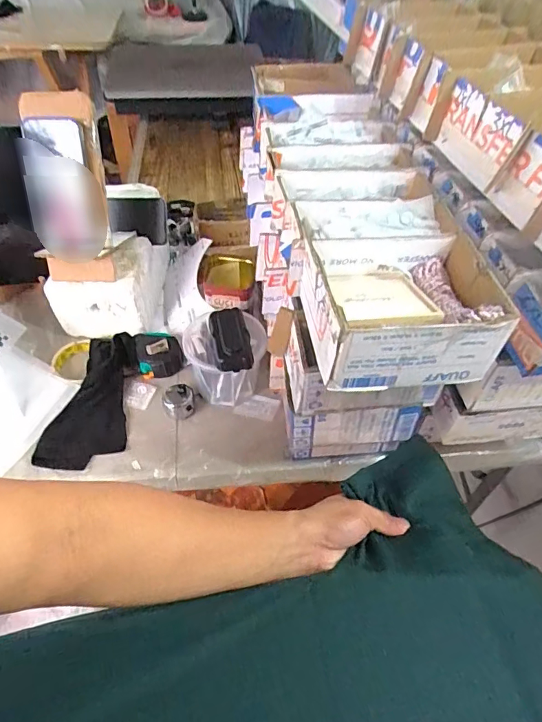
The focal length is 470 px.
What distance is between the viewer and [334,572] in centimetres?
44.8

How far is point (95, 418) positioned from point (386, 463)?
1.404 feet

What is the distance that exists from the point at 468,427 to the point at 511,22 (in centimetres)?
56.1

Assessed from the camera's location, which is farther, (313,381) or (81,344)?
(81,344)

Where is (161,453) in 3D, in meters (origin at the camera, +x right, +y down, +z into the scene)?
(-0.154, 0.130, 0.660)

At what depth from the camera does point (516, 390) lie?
0.501 metres

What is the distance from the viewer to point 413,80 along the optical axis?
0.604m

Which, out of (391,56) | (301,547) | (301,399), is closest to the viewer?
(301,547)

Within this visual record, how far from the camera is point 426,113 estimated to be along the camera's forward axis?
0.577 m

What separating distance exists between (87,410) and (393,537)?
475 mm

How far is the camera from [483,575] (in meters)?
0.453

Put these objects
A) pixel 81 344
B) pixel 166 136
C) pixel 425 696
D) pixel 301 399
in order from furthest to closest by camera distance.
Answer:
pixel 166 136 > pixel 81 344 > pixel 301 399 > pixel 425 696

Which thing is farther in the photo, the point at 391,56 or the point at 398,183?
the point at 391,56

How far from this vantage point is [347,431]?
55.5cm

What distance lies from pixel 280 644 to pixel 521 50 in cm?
70.8

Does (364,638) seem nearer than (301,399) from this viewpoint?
Yes

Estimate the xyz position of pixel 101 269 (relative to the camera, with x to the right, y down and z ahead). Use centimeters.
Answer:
(-25.7, -13.8, 71.9)

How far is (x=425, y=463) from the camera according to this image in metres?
0.540

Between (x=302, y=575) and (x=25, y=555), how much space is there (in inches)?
10.14

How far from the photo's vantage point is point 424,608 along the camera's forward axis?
42.3 cm

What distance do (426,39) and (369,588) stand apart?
0.684m

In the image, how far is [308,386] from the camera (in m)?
0.478

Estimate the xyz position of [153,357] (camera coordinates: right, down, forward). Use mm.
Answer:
(-186, -5, 748)
